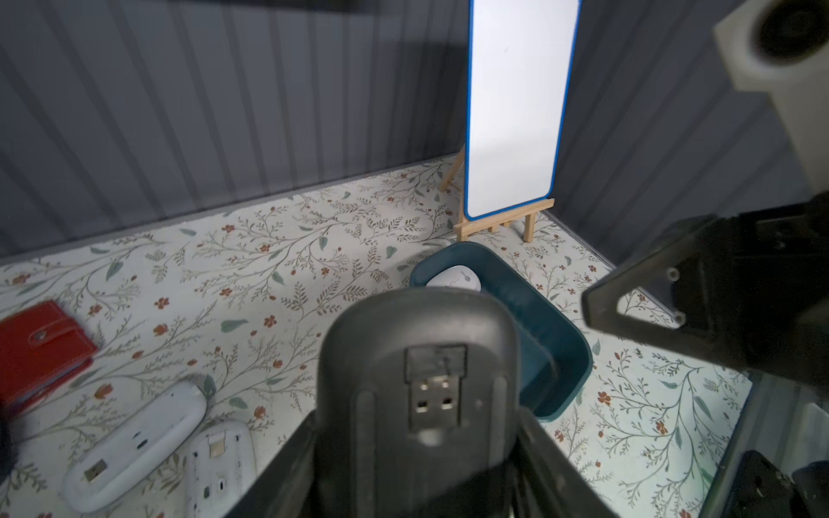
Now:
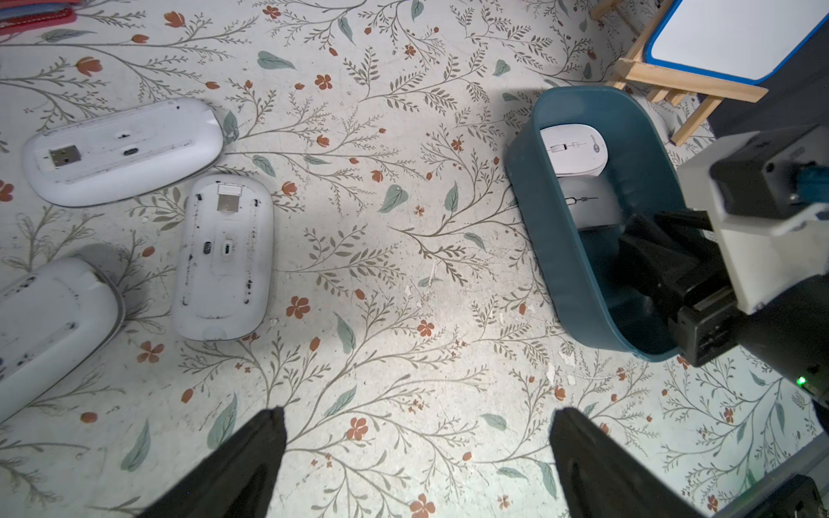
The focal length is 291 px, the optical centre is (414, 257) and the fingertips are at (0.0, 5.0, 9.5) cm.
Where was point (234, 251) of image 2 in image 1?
[226, 485]
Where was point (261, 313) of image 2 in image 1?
out of view
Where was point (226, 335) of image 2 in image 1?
out of view
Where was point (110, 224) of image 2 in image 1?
[127, 509]
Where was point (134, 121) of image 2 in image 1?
[142, 421]
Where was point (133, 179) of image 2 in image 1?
[144, 464]
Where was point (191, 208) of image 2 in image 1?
[190, 465]
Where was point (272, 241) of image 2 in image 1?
[253, 461]
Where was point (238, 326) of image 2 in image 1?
out of view
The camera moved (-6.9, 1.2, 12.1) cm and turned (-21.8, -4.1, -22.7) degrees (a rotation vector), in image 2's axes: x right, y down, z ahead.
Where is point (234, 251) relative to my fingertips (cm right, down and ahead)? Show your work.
Match in image 1: (226, 485)
Lens distortion: small, but non-square pixels can throw off triangulation
Depth ≈ 19.9 cm
Right of the camera = (x − centre x) × depth ÷ focal length = (234 − 414) × 19.9 ÷ 291 = -12.3 cm
Down from the camera = (y − centre y) × depth ÷ focal length = (251 − 257) × 19.9 ÷ 291 = -0.4 cm
From the fingertips = (right, down, depth) − fingertips = (-12.3, -0.4, 19.9) − (0.0, 5.0, 9.5) = (-12.3, -5.4, 10.4) cm
If I closed now, would that point be between the fingertips? no
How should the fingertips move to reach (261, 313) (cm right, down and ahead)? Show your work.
Match in image 1: out of view, so can't triangulate
Depth ≈ 20.0 cm
Right of the camera ≈ -10.5 cm
Down from the camera ≈ 3.6 cm
From the fingertips = (right, down, depth) − fingertips = (-10.5, 3.6, 20.0) − (0.0, 5.0, 9.5) = (-10.5, -1.4, 10.5) cm
If I closed now, would that point be between the fingertips? no
